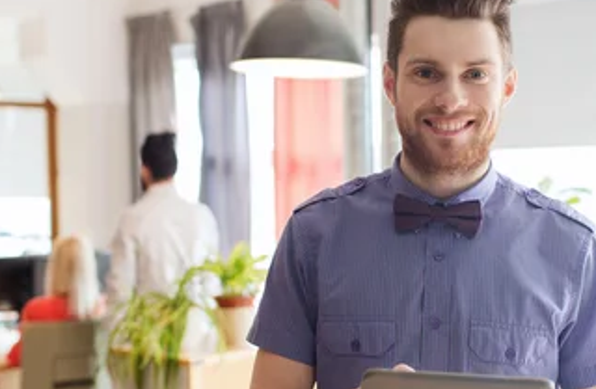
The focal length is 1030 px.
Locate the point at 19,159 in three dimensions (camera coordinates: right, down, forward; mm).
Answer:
(-2215, -282, 8399)

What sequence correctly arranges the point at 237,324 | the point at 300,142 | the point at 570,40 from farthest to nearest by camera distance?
1. the point at 300,142
2. the point at 570,40
3. the point at 237,324

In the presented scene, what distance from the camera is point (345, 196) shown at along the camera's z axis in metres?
1.63

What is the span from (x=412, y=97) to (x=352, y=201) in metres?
0.22

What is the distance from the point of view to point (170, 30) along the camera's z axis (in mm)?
8111

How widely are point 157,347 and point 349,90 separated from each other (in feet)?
9.40

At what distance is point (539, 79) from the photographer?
5.83 m

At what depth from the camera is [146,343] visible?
3.96 m

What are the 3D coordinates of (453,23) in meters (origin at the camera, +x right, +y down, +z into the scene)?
(0.22, -0.25, 1.47)

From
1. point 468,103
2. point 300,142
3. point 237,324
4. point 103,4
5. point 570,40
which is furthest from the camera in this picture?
point 103,4

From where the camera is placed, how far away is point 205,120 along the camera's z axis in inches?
303

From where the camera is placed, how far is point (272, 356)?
5.15 feet

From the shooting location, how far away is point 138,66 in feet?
27.4

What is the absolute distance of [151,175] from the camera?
4733 millimetres

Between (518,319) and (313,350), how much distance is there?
32 cm

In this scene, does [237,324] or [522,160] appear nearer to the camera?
[237,324]

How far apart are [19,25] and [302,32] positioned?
15.9 ft

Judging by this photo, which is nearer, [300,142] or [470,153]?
[470,153]

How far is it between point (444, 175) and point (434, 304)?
192 millimetres

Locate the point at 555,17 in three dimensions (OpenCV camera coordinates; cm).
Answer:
(145, -100, 572)

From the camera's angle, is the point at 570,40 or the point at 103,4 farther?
the point at 103,4

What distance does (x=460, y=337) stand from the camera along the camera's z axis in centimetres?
149

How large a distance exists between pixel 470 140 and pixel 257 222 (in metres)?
6.11
